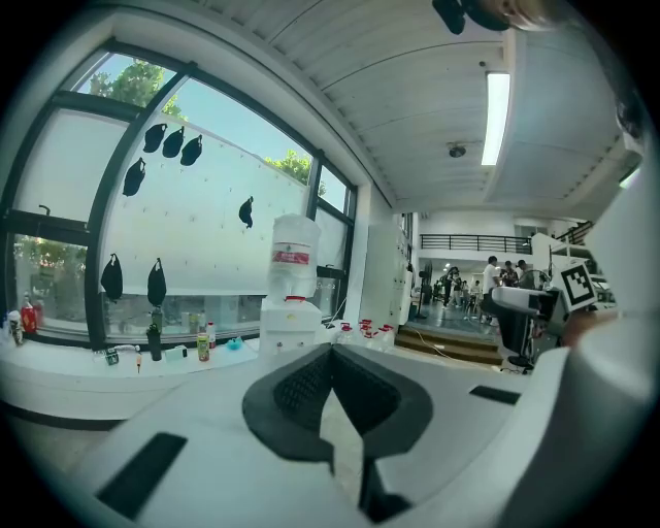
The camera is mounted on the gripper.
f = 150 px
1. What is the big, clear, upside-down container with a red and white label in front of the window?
A water cooler jug
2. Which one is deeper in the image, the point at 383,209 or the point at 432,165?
The point at 383,209
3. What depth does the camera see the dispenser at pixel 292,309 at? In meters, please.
Approx. 0.74 metres
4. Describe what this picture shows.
A fisheye view from a gripper shows a bright room with large windows hung with dark items, a water dispenser, bottles along the sill, and a group of people in the background.
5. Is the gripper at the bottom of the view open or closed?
Slightly open
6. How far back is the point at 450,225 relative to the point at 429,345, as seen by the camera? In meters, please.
Approx. 3.96 metres
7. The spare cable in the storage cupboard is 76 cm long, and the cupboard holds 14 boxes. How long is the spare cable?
76 cm
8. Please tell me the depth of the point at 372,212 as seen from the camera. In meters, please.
Approx. 2.39 metres
